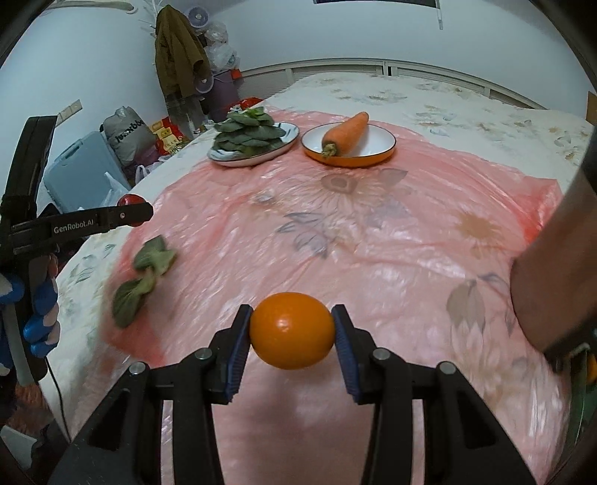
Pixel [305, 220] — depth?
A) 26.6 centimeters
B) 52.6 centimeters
A) 26.6 centimeters
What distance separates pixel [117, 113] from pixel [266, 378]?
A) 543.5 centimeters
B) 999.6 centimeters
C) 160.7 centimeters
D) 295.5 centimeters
C) 160.7 centimeters
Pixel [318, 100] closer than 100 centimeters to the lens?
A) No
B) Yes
B) Yes
